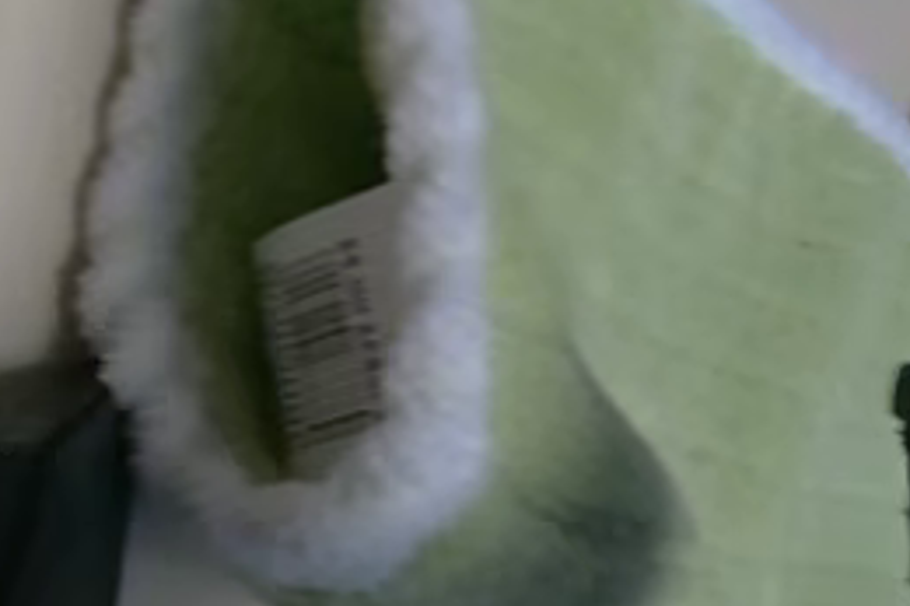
Determine the vector, in mm, from the camera's origin to the white tag, with components along x right, y down, z forward.
(-6, 1, 124)
